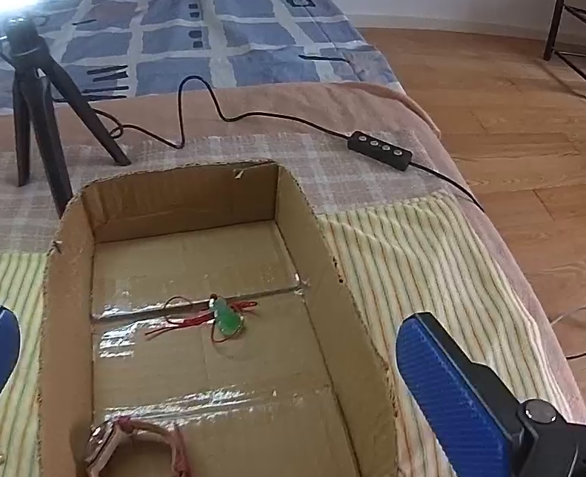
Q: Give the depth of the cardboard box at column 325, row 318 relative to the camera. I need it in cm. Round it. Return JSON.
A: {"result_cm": 30}
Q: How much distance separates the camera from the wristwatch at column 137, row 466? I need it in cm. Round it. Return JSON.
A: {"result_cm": 23}
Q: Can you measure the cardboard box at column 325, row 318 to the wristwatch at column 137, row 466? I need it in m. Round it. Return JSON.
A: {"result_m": 0.15}
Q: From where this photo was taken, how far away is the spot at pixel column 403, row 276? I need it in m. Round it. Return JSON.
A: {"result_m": 0.35}
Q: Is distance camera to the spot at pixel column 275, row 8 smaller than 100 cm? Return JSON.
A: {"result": true}
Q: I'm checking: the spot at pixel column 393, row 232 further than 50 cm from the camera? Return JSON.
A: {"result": false}
